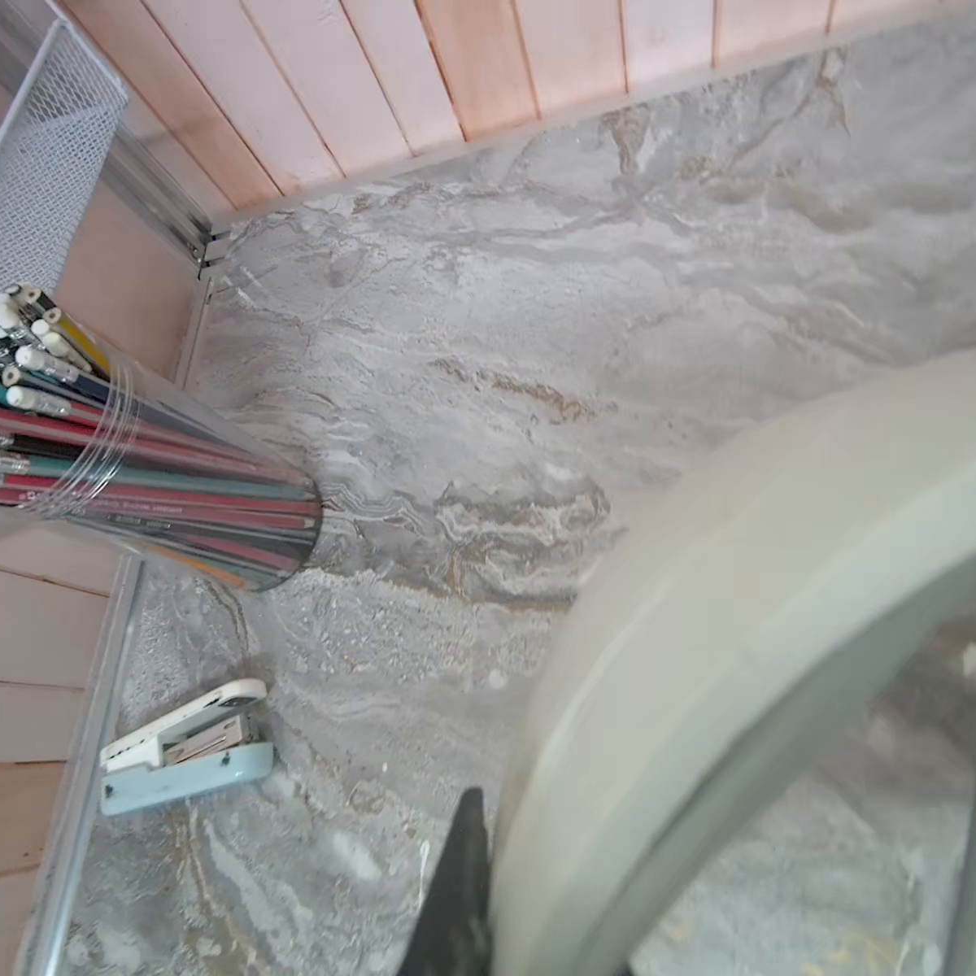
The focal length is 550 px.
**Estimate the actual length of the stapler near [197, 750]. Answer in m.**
~0.095m.

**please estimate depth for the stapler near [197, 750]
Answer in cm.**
~31.1cm.

